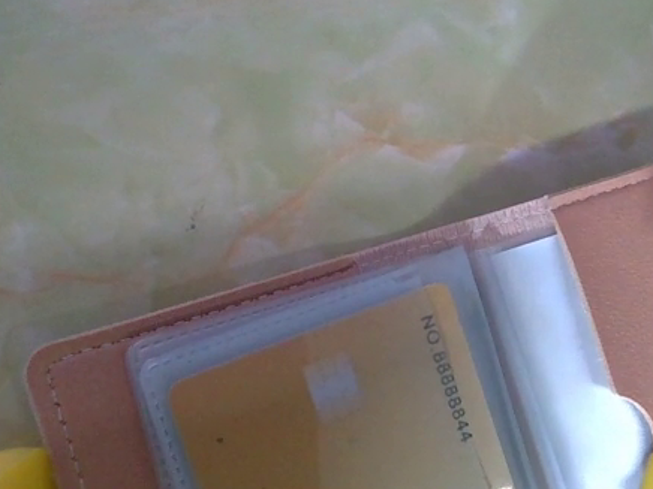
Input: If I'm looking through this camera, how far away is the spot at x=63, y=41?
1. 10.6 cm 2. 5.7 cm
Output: 1.
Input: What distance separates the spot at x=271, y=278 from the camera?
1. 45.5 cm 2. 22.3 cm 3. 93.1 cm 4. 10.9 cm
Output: 4.
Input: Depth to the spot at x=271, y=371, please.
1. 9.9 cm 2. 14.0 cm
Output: 1.
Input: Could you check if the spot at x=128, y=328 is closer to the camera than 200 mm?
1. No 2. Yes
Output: 2.
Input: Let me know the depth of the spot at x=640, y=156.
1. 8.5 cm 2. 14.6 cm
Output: 2.
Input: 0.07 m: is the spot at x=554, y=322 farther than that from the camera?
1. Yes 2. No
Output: 1.
